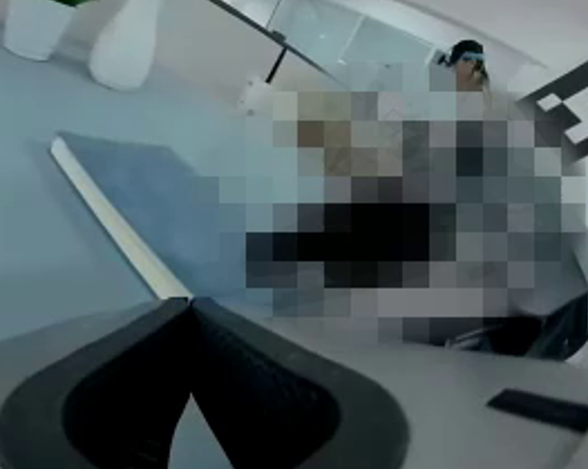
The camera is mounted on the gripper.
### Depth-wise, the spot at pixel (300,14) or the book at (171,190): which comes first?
the book at (171,190)

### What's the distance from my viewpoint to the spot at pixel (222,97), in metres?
1.126 m

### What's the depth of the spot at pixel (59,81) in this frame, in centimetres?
33.6 cm

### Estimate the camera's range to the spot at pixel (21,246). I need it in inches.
5.8 in

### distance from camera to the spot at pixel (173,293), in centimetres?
18.5 cm

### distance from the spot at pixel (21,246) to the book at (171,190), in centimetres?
14.1 cm

